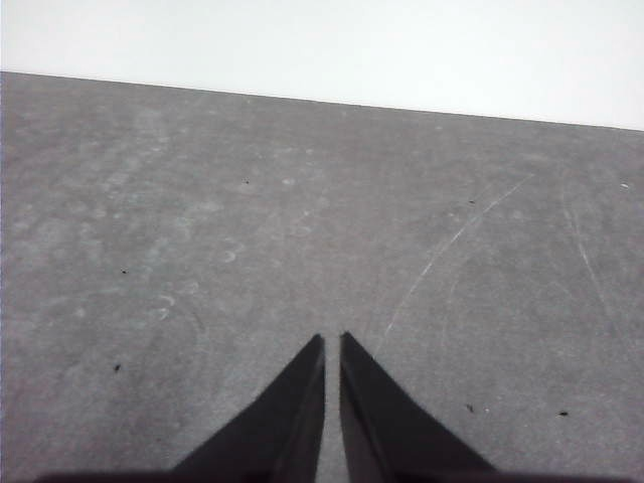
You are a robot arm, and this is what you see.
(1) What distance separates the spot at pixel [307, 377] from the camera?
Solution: 95 mm
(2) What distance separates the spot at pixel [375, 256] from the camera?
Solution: 366 mm
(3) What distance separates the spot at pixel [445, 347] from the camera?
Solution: 288 mm
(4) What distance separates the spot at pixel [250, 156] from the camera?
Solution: 505 mm
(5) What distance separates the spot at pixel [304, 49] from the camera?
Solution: 644 mm
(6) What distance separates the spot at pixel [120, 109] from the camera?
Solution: 592 mm
